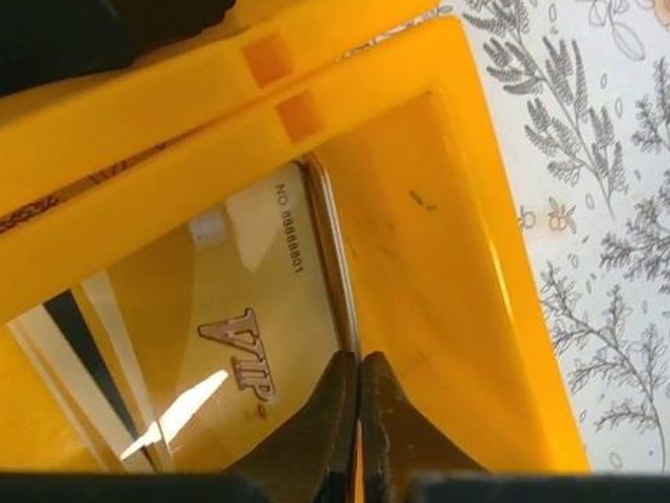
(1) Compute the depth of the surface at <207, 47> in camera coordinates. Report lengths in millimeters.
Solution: 92 millimeters.
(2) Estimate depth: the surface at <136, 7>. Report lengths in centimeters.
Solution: 15.0 centimeters.
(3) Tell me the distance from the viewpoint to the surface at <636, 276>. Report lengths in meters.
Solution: 0.254 meters.
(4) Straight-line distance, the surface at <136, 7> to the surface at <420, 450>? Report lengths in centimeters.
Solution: 12.2 centimeters.
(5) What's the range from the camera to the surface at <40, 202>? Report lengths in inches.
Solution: 3.3 inches.
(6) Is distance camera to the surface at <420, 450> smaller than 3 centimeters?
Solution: Nope.
